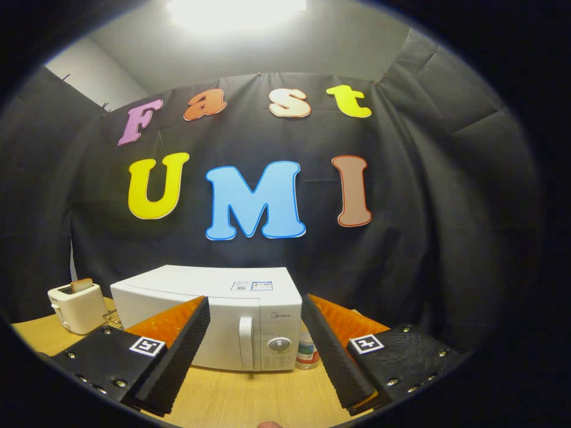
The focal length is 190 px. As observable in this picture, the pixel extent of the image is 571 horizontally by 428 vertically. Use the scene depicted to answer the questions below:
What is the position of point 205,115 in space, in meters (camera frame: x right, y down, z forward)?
(-0.343, -0.524, 0.728)

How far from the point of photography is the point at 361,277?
2.138 feet

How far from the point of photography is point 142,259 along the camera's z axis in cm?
60.0

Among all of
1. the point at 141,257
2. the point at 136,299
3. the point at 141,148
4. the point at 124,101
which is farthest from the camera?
the point at 124,101

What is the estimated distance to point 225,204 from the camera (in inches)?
25.97

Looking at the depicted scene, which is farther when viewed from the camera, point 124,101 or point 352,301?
point 124,101

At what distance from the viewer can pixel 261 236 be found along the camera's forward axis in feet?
2.14

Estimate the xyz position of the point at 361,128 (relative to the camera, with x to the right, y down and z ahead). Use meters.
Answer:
(0.345, -0.426, 0.733)

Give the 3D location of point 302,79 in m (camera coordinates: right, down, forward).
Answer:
(0.124, -0.807, 0.780)

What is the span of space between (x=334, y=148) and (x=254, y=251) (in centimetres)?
53.2

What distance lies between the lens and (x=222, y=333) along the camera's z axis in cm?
26.6

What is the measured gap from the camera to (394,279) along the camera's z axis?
0.63 meters

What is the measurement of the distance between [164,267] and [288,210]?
1.490ft

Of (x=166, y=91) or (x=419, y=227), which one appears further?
(x=166, y=91)

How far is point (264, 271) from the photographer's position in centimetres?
48.0

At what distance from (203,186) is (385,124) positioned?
0.86m

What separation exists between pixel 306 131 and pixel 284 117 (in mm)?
119

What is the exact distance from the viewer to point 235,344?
26.7 cm

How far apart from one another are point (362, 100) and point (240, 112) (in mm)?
603

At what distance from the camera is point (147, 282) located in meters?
0.32

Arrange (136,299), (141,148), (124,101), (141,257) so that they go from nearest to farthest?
1. (136,299)
2. (141,257)
3. (141,148)
4. (124,101)

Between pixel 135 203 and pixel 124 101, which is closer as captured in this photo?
pixel 135 203

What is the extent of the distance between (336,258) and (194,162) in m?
0.68
